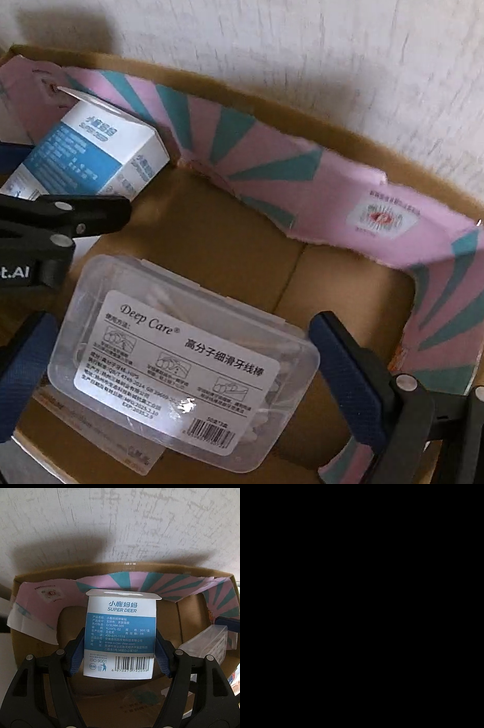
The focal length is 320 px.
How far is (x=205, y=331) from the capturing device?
0.099 metres

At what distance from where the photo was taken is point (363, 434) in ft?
0.247

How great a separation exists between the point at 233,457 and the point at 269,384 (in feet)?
0.100

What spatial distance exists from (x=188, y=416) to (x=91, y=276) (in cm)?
5.8

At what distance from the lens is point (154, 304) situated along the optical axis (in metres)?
0.099

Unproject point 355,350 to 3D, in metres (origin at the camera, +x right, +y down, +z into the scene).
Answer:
(0.037, 0.034, 0.093)

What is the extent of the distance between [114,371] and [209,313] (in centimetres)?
3.8

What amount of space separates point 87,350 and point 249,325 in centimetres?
5.5

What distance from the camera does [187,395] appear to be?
0.313ft

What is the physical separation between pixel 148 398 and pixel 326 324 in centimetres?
6.4

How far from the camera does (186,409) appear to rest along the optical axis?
0.095 m

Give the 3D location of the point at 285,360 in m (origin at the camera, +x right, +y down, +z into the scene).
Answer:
(0.015, 0.039, 0.100)

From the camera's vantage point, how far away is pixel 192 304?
99mm

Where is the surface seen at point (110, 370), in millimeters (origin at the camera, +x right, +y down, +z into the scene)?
(-42, 44, 95)

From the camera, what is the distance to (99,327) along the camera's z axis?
9.6 cm

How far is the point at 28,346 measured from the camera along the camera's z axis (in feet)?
0.253

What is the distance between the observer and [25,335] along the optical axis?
79mm

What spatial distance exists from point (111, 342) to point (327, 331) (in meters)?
0.072
